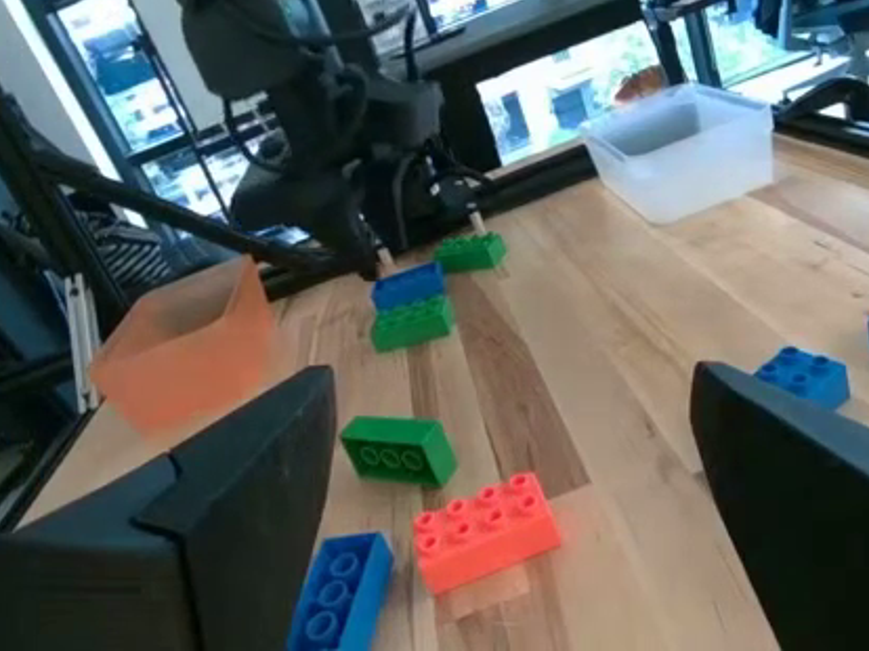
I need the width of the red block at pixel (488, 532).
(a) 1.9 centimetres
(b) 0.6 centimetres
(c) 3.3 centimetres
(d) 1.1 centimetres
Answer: (c)
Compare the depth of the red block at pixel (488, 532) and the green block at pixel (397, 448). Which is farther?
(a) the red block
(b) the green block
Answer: (b)
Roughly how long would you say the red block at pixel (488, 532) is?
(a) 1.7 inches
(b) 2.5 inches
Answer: (b)
